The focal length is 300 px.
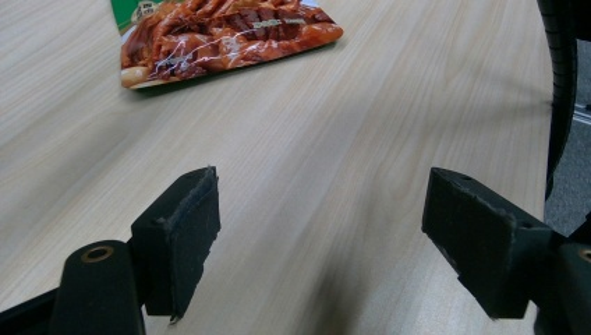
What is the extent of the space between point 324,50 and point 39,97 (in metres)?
0.20

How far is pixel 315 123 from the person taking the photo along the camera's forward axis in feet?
0.62

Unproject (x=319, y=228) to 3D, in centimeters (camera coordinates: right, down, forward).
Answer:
(1.2, 3.0, 15.2)

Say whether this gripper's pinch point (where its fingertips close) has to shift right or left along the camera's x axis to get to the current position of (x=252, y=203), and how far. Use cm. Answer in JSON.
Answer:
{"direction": "left", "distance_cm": 3.2}

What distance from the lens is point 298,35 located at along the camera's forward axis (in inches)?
8.95

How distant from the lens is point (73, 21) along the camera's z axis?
0.25 m

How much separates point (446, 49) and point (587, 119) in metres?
1.20

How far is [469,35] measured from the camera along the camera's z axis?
239 mm

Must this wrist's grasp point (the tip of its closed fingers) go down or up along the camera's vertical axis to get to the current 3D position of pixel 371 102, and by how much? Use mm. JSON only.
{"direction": "up", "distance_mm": 50}

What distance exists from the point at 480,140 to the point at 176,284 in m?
0.18

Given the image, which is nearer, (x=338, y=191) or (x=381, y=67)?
(x=338, y=191)

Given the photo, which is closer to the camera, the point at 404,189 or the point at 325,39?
the point at 404,189

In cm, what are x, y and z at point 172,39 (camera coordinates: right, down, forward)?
(-8.9, -9.2, 21.7)

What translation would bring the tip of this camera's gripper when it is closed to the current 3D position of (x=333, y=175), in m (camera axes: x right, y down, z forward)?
(0.012, -0.003, 0.055)

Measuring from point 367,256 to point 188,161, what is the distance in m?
0.11

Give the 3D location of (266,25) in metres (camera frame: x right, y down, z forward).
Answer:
(-0.022, -0.108, 0.229)

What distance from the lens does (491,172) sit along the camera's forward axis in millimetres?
170

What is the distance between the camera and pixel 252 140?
0.595 ft

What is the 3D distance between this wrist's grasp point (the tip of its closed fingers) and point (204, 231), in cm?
4.6

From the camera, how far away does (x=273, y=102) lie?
0.20 m

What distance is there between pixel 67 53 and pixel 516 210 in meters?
0.29

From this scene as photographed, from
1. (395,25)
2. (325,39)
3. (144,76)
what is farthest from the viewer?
(395,25)

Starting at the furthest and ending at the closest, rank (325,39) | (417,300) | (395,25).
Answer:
(395,25)
(325,39)
(417,300)

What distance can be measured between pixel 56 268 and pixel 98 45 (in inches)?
6.87

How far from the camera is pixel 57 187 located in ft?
0.54

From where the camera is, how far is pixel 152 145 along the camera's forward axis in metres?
0.18
